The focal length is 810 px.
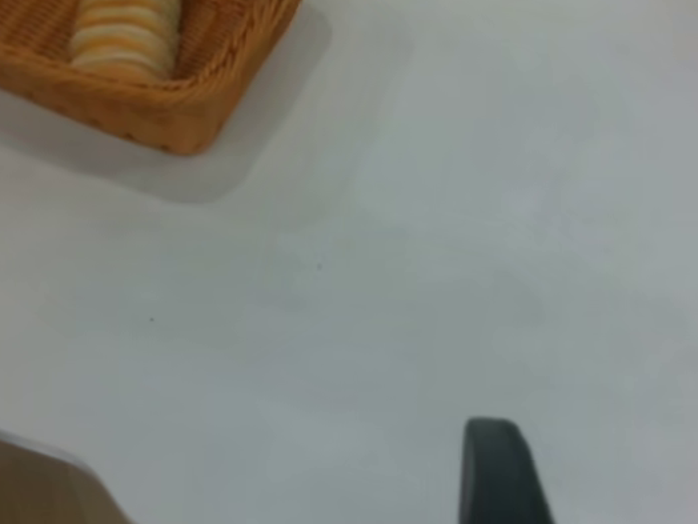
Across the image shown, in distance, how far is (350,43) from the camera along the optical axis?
582 millimetres

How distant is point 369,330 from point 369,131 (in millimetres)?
148

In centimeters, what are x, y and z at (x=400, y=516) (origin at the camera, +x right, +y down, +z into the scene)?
(2.6, 12.9, 41.1)

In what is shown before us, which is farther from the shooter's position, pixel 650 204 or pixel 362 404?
pixel 650 204

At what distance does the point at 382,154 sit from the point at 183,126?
13.2 centimetres

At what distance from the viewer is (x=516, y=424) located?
44.4 centimetres

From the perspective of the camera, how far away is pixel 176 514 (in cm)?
39.9

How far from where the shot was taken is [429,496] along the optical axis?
418 mm

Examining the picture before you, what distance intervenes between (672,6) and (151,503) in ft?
1.728

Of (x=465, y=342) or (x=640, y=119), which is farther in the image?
(x=640, y=119)

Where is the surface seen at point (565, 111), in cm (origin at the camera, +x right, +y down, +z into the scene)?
(14.9, -10.4, 57.0)

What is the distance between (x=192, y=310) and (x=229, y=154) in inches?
4.54

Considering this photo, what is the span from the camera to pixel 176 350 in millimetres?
444

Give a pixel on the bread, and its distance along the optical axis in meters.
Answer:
(131, 8), 0.512 meters

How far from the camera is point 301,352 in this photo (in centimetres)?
45.2

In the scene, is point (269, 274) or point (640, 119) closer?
point (269, 274)

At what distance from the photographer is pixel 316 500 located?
0.410m

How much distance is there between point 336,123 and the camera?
1.780 feet
